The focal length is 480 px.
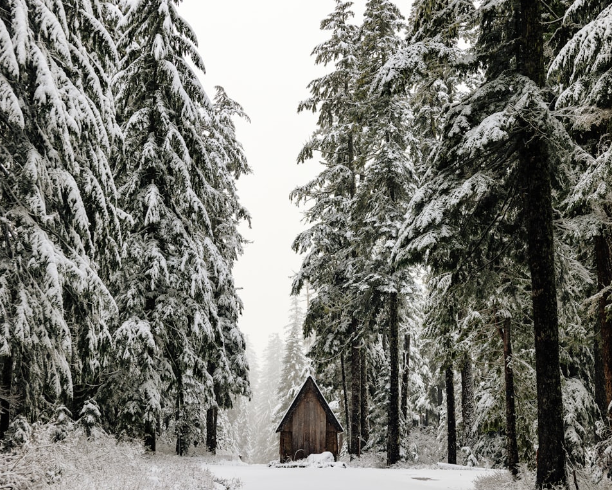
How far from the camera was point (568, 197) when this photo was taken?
389 inches

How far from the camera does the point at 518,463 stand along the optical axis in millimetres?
13615

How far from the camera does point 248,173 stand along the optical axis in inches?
1119

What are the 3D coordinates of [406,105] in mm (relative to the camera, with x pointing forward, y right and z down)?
(21635, 4500, -6264)

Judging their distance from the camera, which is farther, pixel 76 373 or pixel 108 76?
pixel 108 76

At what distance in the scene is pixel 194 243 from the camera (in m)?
16.0

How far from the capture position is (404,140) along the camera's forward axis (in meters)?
21.2

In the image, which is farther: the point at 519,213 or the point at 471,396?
the point at 471,396

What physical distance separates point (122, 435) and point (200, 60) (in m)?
12.0

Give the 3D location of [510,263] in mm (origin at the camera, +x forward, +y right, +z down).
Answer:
(12715, 5418, 504)

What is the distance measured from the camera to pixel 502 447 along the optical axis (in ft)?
61.7

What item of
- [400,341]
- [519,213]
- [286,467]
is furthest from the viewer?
[400,341]

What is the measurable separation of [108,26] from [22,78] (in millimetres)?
10207

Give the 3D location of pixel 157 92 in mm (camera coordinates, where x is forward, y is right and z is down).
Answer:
(15635, -4775, -4912)

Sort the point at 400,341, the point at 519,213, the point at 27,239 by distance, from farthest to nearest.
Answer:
the point at 400,341 → the point at 519,213 → the point at 27,239

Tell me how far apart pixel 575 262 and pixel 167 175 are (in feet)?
39.1

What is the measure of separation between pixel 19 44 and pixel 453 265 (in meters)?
9.37

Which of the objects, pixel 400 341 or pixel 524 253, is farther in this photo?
pixel 400 341

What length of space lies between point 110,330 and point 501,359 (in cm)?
1226

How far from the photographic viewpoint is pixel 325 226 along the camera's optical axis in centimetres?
2406

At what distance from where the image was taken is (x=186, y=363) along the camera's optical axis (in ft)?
50.1

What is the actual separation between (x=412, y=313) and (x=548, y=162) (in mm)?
13594

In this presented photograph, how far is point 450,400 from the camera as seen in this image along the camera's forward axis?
22.1 m
